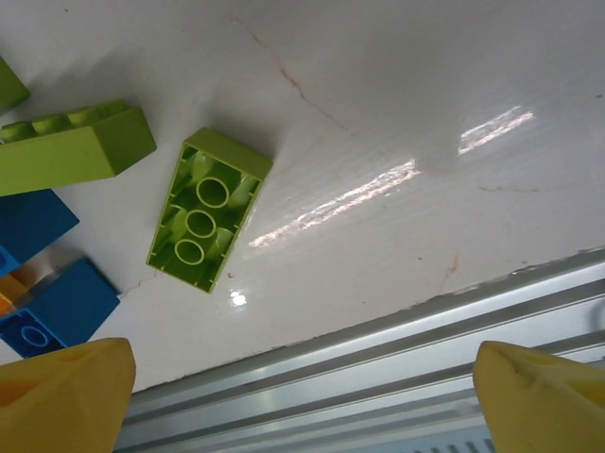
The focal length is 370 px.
d(the upturned green brick seen at (207, 209), the bench seen at (397, 113)): 3.2 in.
pixel (504, 34)–pixel (99, 125) distance: 5.5 in.
pixel (278, 438) or the upturned green brick seen at (207, 209) in front: The upturned green brick seen at (207, 209).
est. distance pixel (458, 303) to pixel (458, 152): 2.9 in.
d(pixel (419, 22), pixel (278, 438)): 10.1 in.
